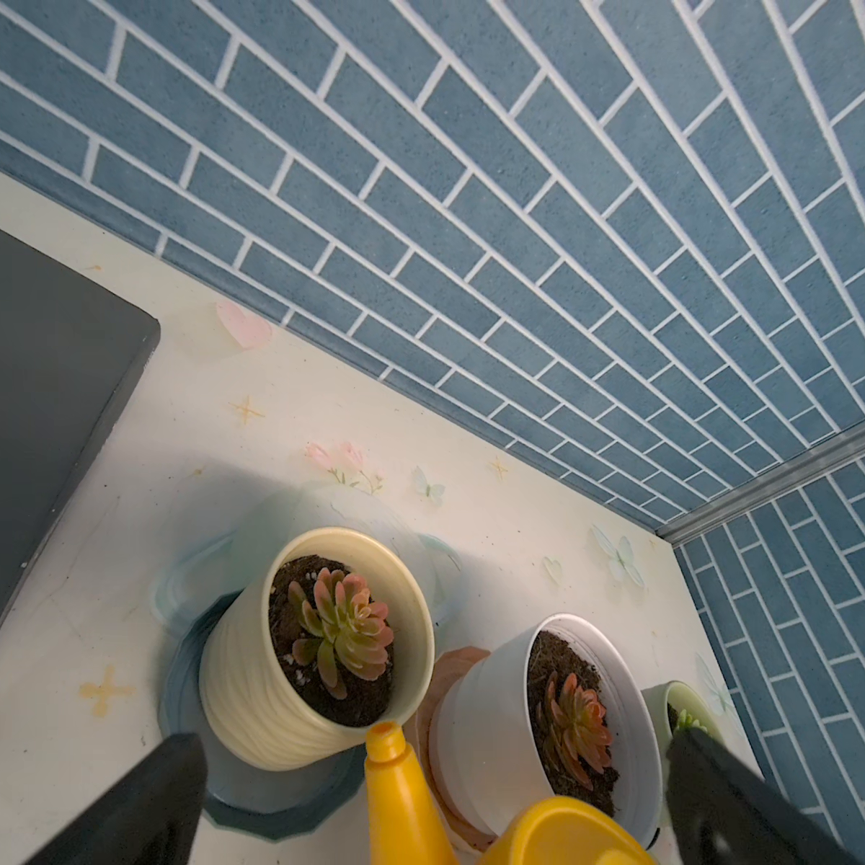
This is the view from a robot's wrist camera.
lateral delta fingertips to the grey-blue saucer at (x=269, y=793)
In centimetres, please. Roughly is fine. Positive means right. Answer: -10
how far is the hand from the succulent at (x=339, y=628) at the finger tips
In centimetres, please. Roughly is fine. Answer: 17
How far should the fingers shift up or down, in the wrist frame, to be in line with the grey-blue saucer at (x=269, y=793) in centimetres? Roughly is fine. Count up as positive. Answer: -20
